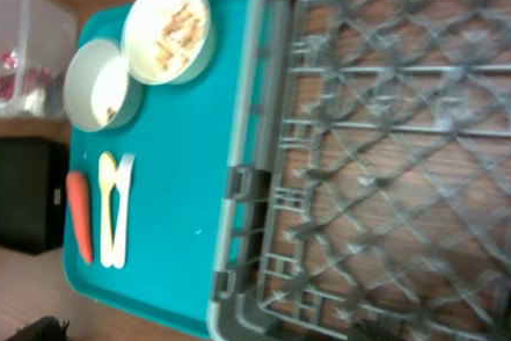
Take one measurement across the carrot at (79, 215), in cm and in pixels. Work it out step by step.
Real size: about 12.6 cm
Opposite edges: (76, 171), (82, 257)
Size in the image = sqrt((82 - 76)^2 + (257 - 171)^2) = 86 px
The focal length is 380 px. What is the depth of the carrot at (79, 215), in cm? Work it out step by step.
Depth = focal length * real size / size in the image = 380 * 12.6 / 86 = 55.7 cm
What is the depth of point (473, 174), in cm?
31.3
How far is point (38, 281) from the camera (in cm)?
63.6
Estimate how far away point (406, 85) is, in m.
0.337
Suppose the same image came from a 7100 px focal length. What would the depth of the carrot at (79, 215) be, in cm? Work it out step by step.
Depth = focal length * real size / size in the image = 7100 * 12.6 / 86 = 1040.2 cm
